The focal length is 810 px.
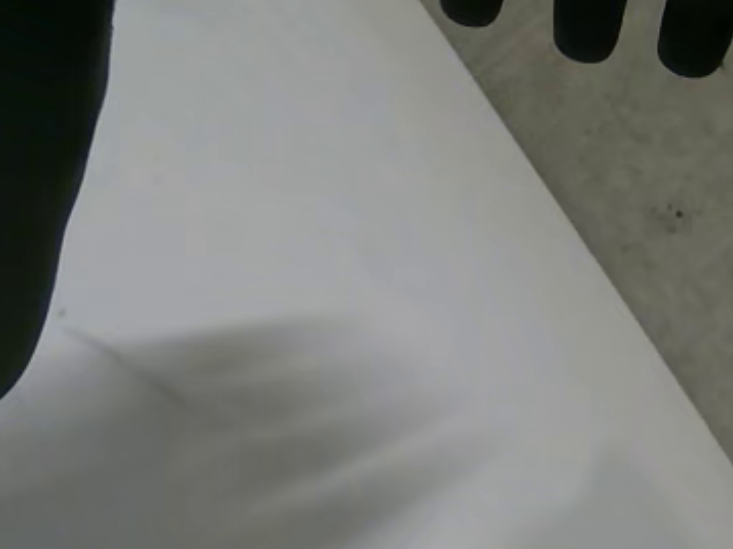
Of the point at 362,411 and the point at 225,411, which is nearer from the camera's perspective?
the point at 225,411

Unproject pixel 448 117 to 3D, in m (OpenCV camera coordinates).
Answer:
(0.061, -0.115, 0.602)

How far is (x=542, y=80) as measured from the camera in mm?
699

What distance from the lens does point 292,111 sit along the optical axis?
417mm

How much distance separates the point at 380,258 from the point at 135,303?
0.505 ft

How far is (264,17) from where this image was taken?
0.459m

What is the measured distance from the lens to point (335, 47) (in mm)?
514

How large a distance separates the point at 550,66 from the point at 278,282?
0.459 metres

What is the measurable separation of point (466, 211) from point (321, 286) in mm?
197

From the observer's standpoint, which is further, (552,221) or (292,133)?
(552,221)

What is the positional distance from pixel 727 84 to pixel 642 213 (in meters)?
0.117

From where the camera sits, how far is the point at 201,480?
0.757 ft

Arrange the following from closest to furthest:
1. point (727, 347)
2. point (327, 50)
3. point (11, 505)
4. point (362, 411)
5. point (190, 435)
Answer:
1. point (11, 505)
2. point (190, 435)
3. point (362, 411)
4. point (327, 50)
5. point (727, 347)

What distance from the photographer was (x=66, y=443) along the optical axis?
20.9 centimetres

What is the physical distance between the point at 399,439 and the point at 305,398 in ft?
0.149

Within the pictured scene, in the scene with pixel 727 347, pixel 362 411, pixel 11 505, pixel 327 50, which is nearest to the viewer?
pixel 11 505

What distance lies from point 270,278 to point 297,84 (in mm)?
160

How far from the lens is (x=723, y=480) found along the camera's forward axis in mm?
573

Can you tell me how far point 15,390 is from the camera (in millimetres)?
209

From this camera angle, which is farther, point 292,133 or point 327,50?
point 327,50

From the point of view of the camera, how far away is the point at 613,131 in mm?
665

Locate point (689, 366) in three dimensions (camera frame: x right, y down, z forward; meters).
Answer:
(0.264, 0.075, 0.635)

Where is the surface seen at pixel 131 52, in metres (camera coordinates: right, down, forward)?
(-0.094, -0.089, 0.344)
